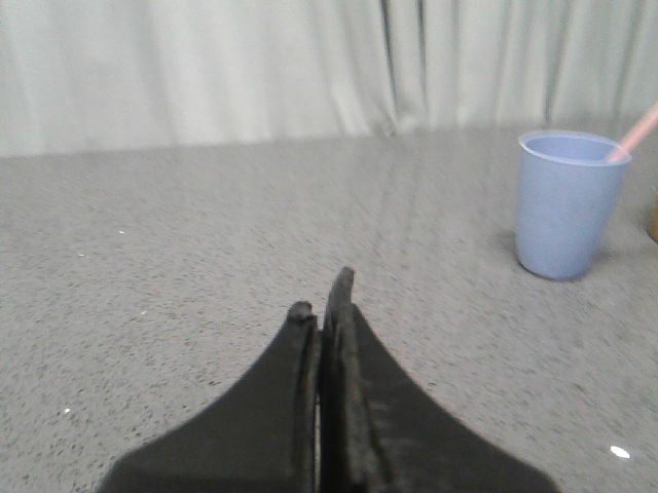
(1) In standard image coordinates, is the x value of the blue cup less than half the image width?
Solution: no
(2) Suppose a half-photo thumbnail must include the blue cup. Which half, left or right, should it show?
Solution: right
